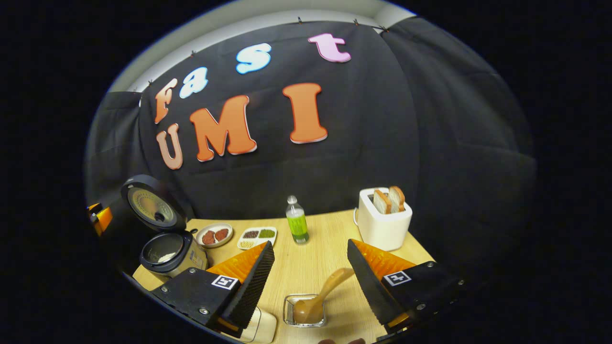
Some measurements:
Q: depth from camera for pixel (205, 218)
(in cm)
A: 78.1 centimetres
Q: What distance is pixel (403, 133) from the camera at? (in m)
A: 0.610 metres
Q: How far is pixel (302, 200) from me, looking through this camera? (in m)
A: 0.729 metres
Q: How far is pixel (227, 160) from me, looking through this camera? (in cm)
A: 67.2 centimetres
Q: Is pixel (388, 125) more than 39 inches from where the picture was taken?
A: Nope
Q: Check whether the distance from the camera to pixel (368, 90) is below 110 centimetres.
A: Yep
